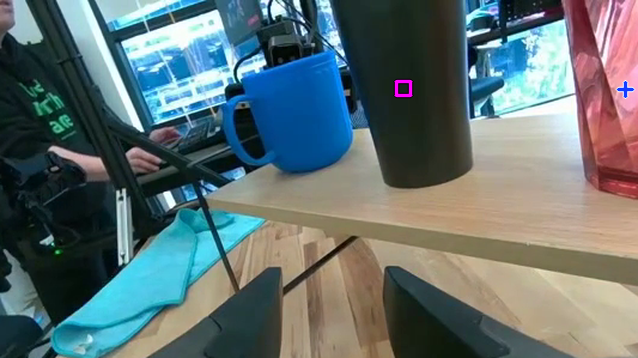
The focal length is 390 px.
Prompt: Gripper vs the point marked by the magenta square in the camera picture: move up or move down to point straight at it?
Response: That's a move up.

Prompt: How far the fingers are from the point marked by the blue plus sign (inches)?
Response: Distance is 6.3 inches.

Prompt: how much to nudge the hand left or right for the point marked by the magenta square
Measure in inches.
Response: Should be 1.9 inches right.

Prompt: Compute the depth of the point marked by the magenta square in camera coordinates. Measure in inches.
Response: It's roughly 8.8 inches from the lens.

